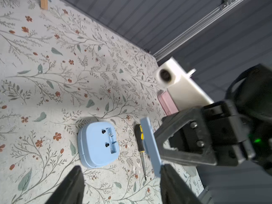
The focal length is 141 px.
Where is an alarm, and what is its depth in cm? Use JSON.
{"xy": [97, 145], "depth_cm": 30.4}
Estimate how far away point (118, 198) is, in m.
0.327
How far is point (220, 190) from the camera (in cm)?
62.7
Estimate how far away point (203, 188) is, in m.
0.624
